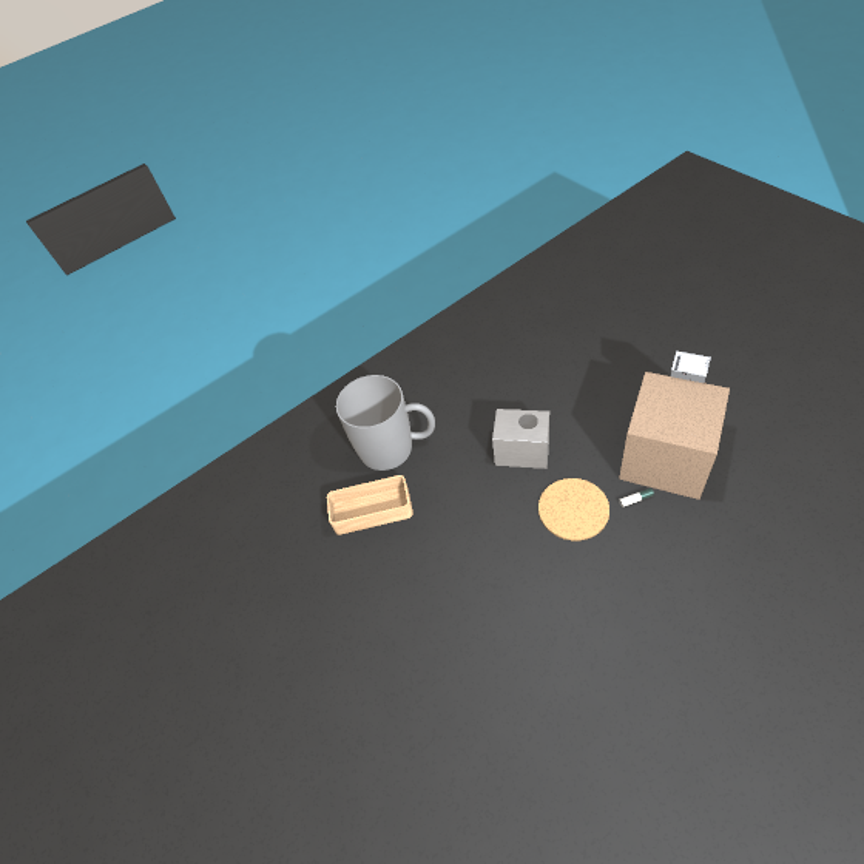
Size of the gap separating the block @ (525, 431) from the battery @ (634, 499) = 0.106 m
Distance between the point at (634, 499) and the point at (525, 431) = 0.165 m
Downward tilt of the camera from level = 53°
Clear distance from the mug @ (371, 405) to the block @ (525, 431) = 0.084 m
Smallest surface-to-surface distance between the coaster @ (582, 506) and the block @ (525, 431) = 0.026 m
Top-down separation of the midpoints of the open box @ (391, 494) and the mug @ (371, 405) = 0.105 m
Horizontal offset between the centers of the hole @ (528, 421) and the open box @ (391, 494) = 0.238 m
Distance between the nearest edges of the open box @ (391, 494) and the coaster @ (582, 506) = 0.169 m
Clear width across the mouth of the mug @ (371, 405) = 0.087 m
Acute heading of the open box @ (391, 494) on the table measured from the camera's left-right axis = 11°
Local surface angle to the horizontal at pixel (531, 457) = 90°
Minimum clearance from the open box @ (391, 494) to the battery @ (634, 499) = 0.274 m
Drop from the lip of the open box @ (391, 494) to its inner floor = 0.028 m
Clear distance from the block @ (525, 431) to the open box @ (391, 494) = 0.127 m
